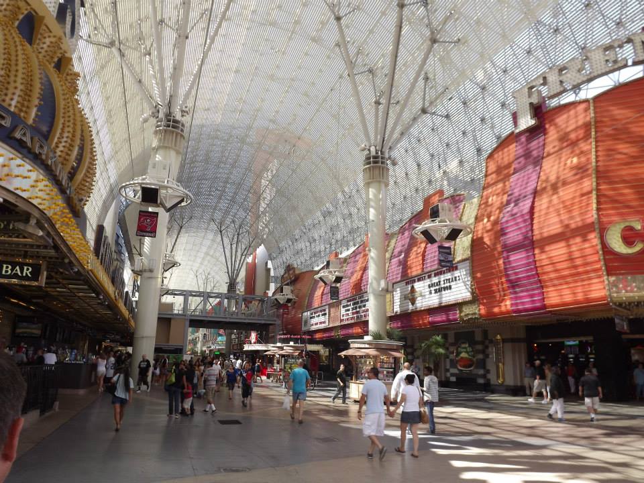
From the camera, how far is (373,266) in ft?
85.8

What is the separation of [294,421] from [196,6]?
28989mm

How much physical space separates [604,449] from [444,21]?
19.7 m

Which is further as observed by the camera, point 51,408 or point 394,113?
point 394,113

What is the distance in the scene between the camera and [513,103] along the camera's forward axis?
27.7 m

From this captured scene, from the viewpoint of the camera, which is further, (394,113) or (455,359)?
(394,113)

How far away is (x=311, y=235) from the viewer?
6088cm

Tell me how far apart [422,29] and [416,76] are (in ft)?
26.8

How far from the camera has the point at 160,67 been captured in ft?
78.8

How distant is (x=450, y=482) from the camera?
726 cm

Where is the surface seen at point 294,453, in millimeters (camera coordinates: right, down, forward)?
(-517, 4044, 9406)

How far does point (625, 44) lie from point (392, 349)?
15.0 m

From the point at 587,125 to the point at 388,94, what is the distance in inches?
419

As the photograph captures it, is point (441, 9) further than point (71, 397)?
Yes

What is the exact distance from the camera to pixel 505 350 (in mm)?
24672

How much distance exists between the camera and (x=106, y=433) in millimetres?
11188

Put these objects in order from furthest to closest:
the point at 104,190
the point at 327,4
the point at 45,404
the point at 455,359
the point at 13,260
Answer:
the point at 104,190 → the point at 455,359 → the point at 327,4 → the point at 45,404 → the point at 13,260

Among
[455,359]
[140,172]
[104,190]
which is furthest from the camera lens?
[140,172]

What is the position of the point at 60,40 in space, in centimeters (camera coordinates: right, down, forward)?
(-595, -456, 1121)

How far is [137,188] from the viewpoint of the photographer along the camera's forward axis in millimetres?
21703

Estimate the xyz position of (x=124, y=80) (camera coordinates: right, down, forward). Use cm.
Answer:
(-1323, -1076, 3306)

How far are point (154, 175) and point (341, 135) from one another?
26.8 metres

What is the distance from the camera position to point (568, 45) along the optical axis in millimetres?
24234
